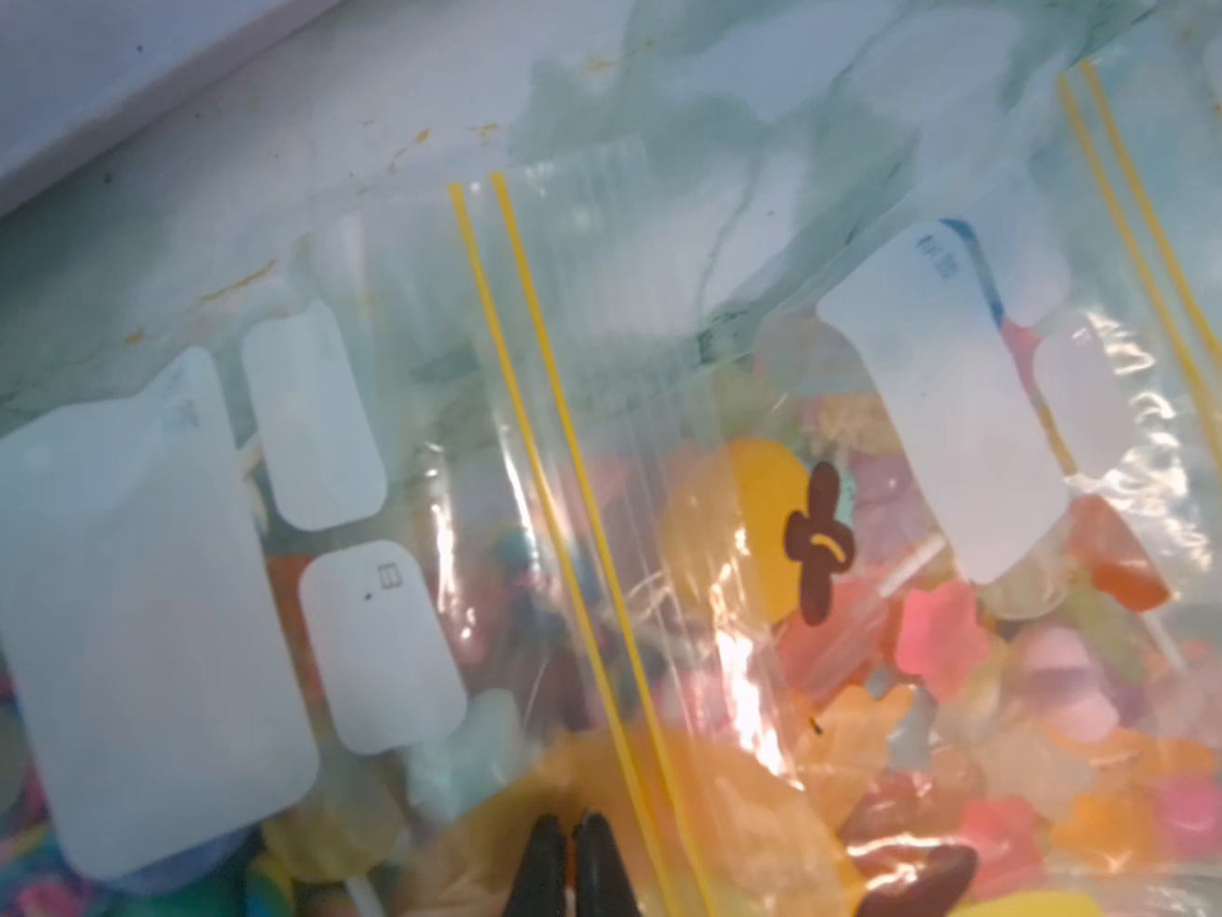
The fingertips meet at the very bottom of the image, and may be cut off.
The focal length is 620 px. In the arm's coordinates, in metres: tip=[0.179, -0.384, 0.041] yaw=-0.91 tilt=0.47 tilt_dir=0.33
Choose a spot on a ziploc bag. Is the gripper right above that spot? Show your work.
Ziploc bag: pixel (72, 709)
Where the gripper would land: (532, 766)
Offset right in the picture ~ -0.065 m
Offset up in the picture ~ 0.026 m
Picture right, in the arm's axes = (cos(yaw), sin(yaw)) = (cos(-0.91), sin(-0.91)) = (0.614, -0.790)
Picture up, in the arm's axes = (-sin(yaw), cos(yaw)) = (0.790, 0.614)
Move = offset right * picture right + offset up * picture up = -0.065 * (0.614, -0.790) + 0.026 * (0.790, 0.614) = (-0.019, 0.067) m
Target = tip + move = (0.179, -0.384) + (-0.019, 0.067) = (0.160, -0.317) m
Distance to move = sqrt((-0.019)**2 + 0.067**2) = 0.070 m
Lined up (within 0.02 m)? 0.070 >= 0.02, so no
